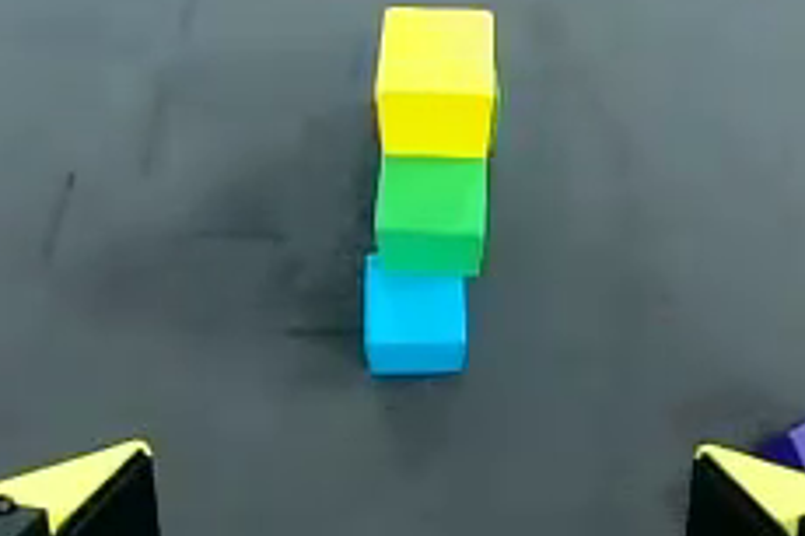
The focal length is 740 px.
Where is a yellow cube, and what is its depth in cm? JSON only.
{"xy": [435, 50], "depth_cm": 19.6}
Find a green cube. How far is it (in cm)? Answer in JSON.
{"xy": [428, 197], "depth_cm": 20.5}
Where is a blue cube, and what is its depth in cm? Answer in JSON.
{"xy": [411, 313], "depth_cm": 21.9}
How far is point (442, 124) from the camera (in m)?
0.195
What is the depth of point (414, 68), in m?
0.193
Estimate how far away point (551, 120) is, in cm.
29.2
